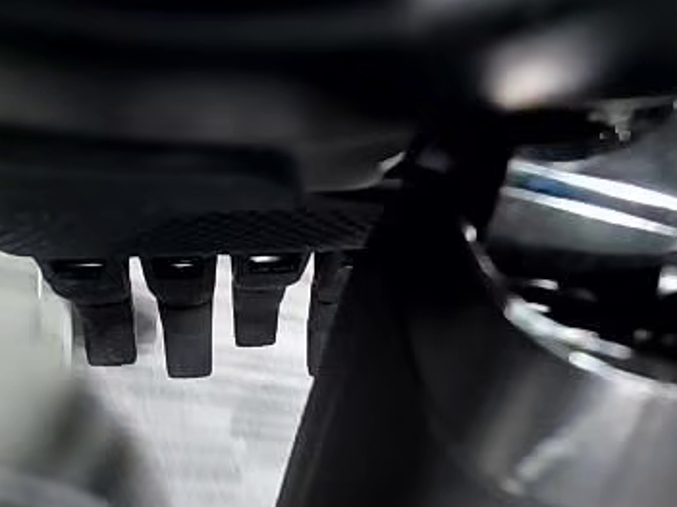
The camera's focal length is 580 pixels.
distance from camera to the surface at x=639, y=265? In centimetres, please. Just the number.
7.0

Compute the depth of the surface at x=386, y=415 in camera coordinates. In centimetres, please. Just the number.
7.4

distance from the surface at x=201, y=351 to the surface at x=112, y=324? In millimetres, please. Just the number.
35

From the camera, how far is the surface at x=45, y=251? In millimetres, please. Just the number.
92

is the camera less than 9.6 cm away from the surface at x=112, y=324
No

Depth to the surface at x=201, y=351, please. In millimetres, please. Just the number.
175

